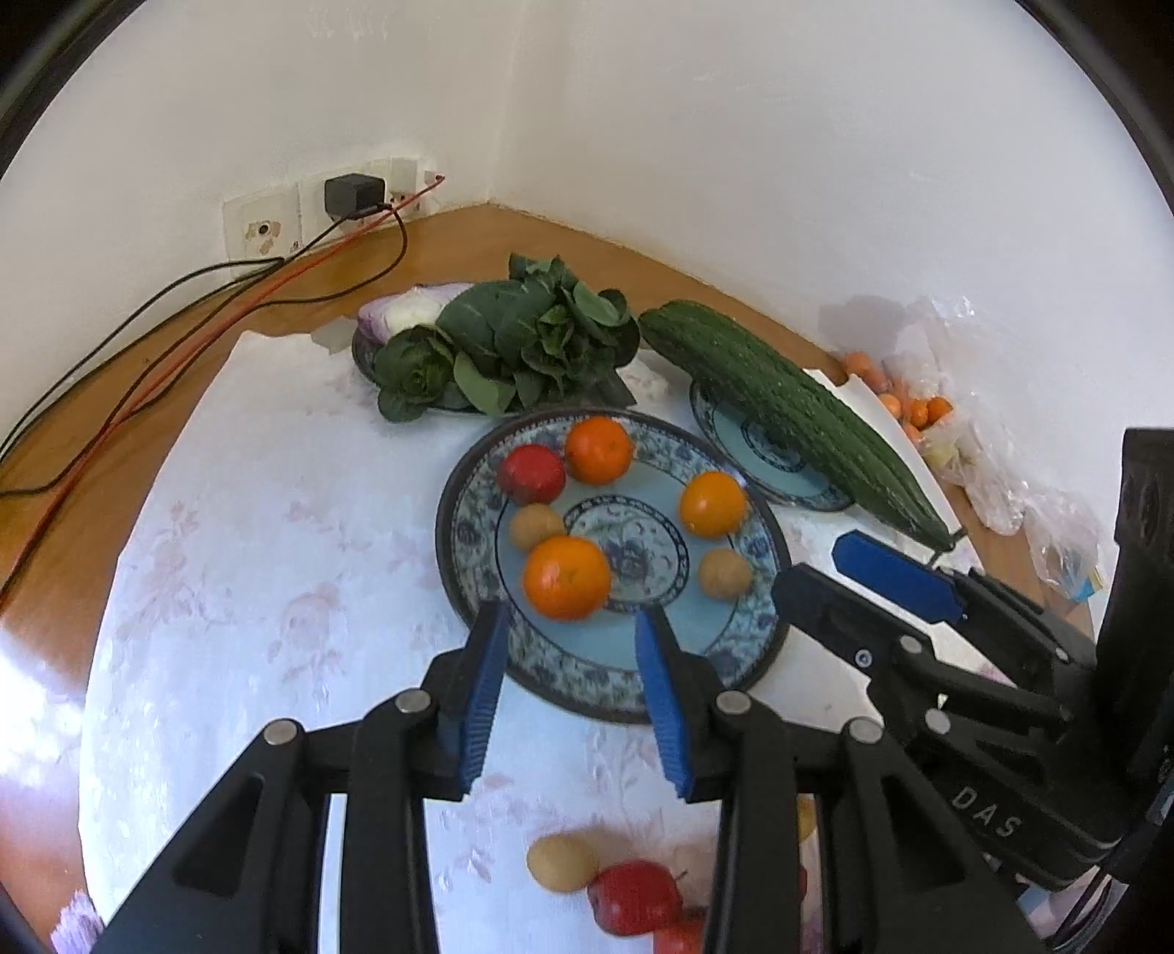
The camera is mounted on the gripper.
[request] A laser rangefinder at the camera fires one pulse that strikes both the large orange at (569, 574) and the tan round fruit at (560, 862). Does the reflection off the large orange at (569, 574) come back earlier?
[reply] No
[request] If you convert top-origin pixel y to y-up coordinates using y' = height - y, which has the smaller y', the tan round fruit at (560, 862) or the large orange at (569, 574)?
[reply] The tan round fruit
